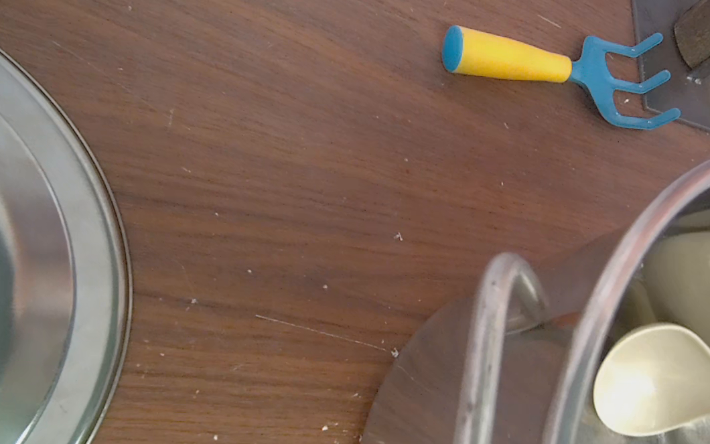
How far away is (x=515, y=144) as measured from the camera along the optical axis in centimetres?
34.1

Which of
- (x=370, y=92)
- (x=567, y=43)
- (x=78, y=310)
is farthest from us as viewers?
(x=567, y=43)

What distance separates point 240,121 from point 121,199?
0.073m

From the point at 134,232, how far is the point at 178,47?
0.101 meters

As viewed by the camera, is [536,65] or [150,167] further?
[536,65]

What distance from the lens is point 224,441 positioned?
0.754 feet

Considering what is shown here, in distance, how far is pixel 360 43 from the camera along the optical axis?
324 mm

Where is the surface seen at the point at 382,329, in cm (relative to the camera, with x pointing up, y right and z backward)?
(-6.2, 1.7, -26.9)

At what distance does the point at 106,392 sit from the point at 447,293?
0.611ft

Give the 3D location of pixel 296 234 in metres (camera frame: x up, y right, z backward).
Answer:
(-0.009, -0.031, -0.272)

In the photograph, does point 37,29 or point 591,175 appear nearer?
point 37,29

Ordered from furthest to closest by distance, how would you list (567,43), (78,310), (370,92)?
(567,43)
(370,92)
(78,310)

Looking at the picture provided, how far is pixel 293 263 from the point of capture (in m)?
0.266

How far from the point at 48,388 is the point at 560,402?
216 mm

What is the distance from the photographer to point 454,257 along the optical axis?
296 millimetres

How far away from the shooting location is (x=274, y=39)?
30.6cm

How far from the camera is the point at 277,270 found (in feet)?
0.862

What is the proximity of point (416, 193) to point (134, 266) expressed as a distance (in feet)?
0.532

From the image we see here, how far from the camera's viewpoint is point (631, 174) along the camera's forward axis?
0.373 m

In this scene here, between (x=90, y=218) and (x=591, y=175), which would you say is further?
(x=591, y=175)

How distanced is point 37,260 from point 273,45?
16.5 centimetres

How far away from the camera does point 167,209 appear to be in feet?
0.843

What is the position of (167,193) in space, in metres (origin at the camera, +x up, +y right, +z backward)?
(0.011, -0.093, -0.259)
